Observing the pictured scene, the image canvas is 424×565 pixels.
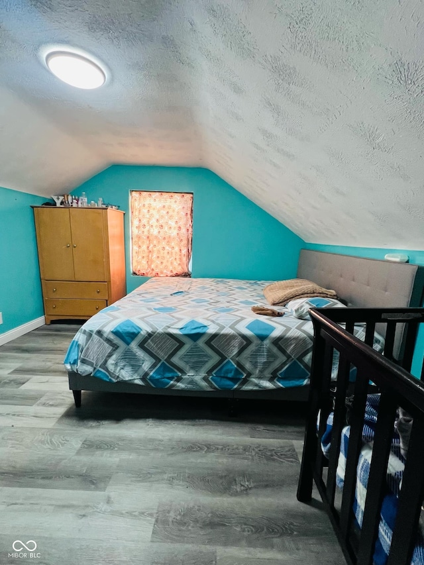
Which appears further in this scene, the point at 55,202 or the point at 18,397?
the point at 55,202

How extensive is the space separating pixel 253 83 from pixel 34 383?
2551 millimetres

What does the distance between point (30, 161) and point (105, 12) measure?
6.26ft

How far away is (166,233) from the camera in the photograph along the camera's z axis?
376cm

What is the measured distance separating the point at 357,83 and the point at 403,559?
137cm

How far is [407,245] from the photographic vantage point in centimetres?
160

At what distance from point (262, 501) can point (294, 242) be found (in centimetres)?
315

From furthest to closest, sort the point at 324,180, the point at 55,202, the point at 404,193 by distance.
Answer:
the point at 55,202
the point at 324,180
the point at 404,193

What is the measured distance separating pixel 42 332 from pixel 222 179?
3.13m

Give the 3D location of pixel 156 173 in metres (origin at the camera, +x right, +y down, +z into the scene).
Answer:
(-0.80, -1.59, 3.57)

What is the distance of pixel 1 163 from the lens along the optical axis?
7.55 feet

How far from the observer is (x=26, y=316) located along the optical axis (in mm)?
3018

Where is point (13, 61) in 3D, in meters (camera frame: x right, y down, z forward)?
(-1.21, -1.35, 1.50)

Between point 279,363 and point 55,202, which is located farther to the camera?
point 55,202

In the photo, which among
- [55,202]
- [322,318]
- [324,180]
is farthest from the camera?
[55,202]

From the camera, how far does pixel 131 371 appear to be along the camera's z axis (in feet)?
5.36

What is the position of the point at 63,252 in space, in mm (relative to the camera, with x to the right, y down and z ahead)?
(-1938, -389, 3199)

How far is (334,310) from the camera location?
1046 millimetres

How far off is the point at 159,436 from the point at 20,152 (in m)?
2.75

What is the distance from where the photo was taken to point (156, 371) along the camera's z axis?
1630mm

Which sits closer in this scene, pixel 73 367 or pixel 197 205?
pixel 73 367

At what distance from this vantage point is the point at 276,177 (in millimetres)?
2096

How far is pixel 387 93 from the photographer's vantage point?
840 millimetres
